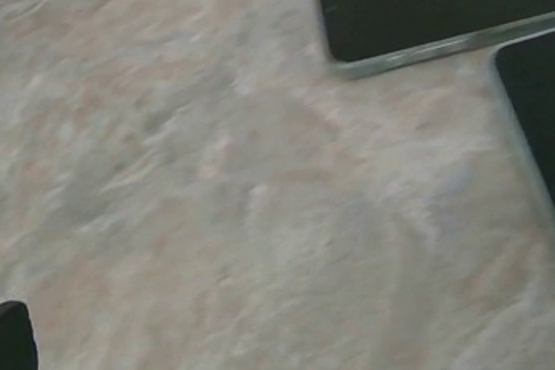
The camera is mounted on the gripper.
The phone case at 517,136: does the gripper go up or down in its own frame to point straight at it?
Down.

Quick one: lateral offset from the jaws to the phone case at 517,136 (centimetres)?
Right 7.6 cm.

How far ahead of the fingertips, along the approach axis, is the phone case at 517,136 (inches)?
6.4 in.

